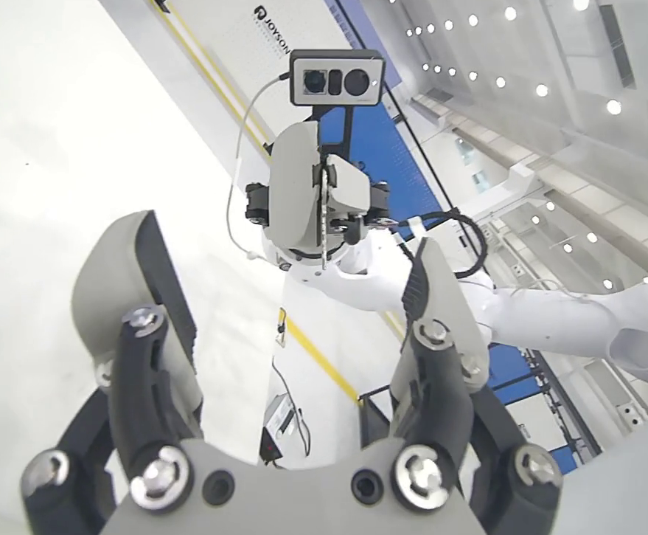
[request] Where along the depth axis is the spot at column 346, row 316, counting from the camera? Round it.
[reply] 2.9 m
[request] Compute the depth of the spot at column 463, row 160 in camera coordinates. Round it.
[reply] 6.9 m
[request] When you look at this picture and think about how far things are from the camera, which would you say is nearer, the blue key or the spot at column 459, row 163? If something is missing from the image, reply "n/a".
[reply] n/a
